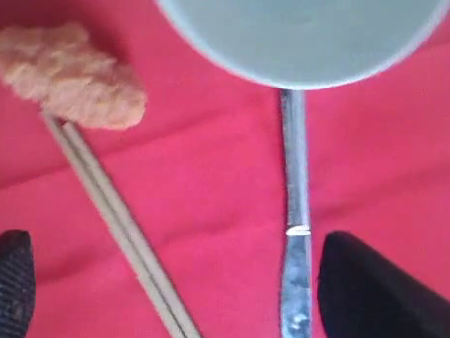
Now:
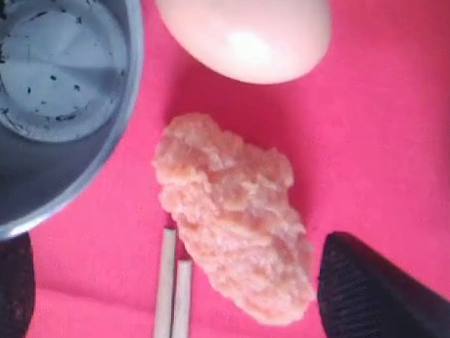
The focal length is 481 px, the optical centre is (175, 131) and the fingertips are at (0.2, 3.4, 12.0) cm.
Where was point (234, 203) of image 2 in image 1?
[54, 68]
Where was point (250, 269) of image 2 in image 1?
[94, 102]
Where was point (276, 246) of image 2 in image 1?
[98, 78]
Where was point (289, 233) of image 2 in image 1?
[103, 67]
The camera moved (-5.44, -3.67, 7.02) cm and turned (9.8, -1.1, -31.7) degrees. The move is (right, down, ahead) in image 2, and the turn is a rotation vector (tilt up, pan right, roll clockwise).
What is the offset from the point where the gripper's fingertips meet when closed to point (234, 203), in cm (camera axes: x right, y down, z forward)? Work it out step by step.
Same point in image 1: (54, 68)
Lens distortion: small
Corrected for the turn = (54, 68) rotated by (-9.8, 1.1, 31.7) degrees = (93, 96)
Shift in x = 93 − 234 = -141 px
Pixels from centre = 93 − 175 = -82 px
Depth = (focal length × move right − pixels from centre × move ahead) / shift = (481 × (-5.44) − (-82) × 7.02) / (-141) = (-2616.64 − (-575.64)) / (-141) = -2041 / (-141) = 14.5 cm
Right of the camera = (x − centre x) × depth / focal length = (234 − 175) × 14.5 / 481 = 1.8 cm
Down from the camera = (y − centre y) × depth / focal length = (203 − 131) × 14.5 / 481 = 2.2 cm
From the fingertips = (right, down, depth) − fingertips = (1.8, 2.2, 14.5) − (0.2, 3.4, 12.0) = (1.6, -1.2, 2.5) cm
Is that point where the fingertips would close? no
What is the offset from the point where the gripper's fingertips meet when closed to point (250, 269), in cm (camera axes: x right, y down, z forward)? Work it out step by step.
Same point in image 1: (94, 102)
Lens distortion: small
Corrected for the turn = (94, 102) rotated by (-9.8, 1.1, 31.7) degrees = (108, 145)
Shift in x = 108 − 250 = -142 px
Pixels from centre = 108 − 175 = -67 px
Depth = (focal length × move right − pixels from centre × move ahead) / shift = (481 × (-5.44) − (-67) × 7.02) / (-142) = (-2616.64 − (-470.34)) / (-142) = -2146.3 / (-142) = 15.1 cm
Right of the camera = (x − centre x) × depth / focal length = (250 − 175) × 15.1 / 481 = 2.4 cm
Down from the camera = (y − centre y) × depth / focal length = (269 − 131) × 15.1 / 481 = 4.3 cm
From the fingertips = (right, down, depth) − fingertips = (2.4, 4.3, 15.1) − (0.2, 3.4, 12.0) = (2.2, 0.9, 3.1) cm
Is that point where the fingertips would close? no
